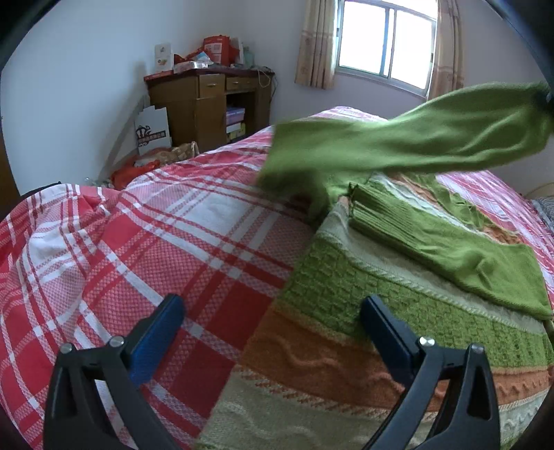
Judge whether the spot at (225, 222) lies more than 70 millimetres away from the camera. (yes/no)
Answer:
yes
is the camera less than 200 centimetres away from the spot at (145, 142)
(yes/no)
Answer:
yes
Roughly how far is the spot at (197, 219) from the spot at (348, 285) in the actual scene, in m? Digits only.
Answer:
0.112
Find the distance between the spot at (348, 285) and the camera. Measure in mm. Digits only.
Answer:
110
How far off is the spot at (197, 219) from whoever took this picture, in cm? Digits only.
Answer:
15.0
